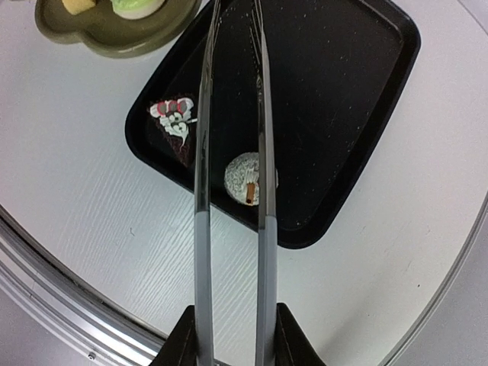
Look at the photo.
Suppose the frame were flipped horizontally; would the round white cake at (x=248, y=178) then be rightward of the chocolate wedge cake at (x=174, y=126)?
no

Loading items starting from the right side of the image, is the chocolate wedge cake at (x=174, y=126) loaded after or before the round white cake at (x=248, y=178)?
after

